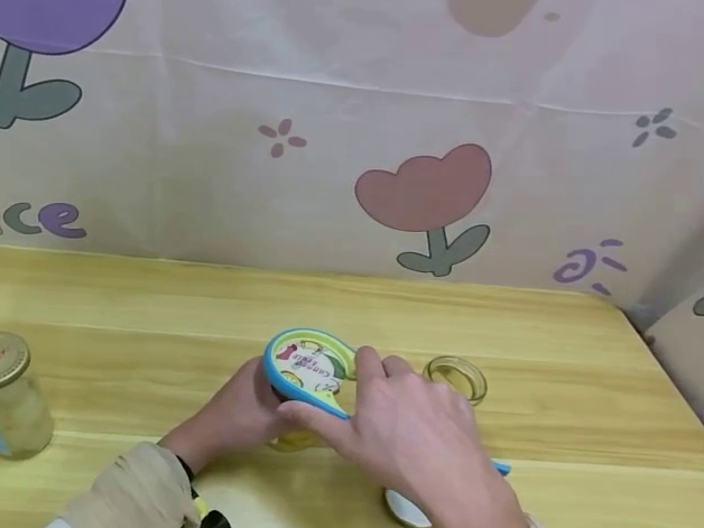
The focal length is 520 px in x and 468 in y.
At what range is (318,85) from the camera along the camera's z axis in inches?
19.20

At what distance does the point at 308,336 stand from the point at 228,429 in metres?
0.111

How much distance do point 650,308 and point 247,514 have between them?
606 mm

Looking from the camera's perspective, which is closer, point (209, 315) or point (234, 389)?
point (234, 389)

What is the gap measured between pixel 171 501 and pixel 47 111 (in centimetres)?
40.7

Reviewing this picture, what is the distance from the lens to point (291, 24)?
1.438ft

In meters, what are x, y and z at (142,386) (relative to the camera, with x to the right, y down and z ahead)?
(-0.212, 0.141, 0.500)

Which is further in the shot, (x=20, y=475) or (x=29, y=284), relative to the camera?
(x=29, y=284)

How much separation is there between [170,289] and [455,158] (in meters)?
0.365

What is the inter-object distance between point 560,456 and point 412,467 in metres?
0.297

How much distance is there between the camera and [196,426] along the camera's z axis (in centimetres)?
42.6

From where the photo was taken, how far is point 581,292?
807 mm

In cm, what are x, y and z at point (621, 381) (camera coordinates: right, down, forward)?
(31.3, 15.7, 70.1)

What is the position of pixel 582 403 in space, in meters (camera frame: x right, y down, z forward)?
(0.255, 0.177, 0.656)

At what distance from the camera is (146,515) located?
0.355 metres

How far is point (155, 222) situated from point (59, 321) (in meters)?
0.171

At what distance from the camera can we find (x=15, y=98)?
443 mm

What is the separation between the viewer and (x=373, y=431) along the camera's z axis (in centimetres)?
36.2

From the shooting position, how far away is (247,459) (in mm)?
479

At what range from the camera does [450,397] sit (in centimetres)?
39.0
